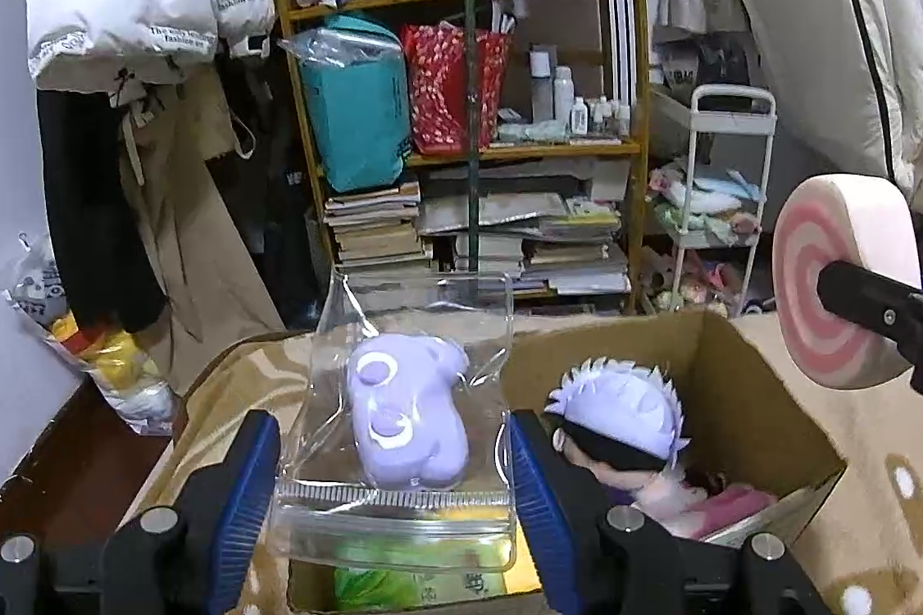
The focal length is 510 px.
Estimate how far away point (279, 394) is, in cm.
44.3
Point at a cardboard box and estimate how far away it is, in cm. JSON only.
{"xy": [751, 432], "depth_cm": 22.2}
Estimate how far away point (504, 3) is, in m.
0.828
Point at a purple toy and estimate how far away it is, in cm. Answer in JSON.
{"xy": [409, 432], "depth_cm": 10.8}
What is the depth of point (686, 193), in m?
0.794
